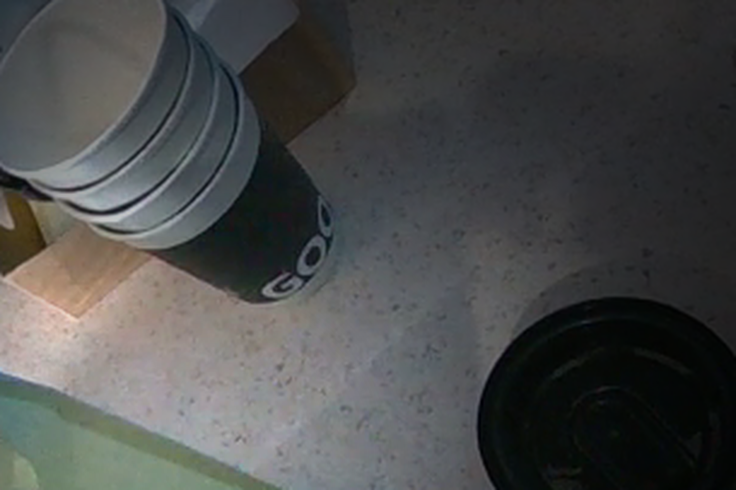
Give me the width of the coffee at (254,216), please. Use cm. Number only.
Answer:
8.0
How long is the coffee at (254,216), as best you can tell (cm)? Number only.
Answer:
16.4
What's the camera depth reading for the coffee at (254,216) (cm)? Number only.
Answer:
39.4
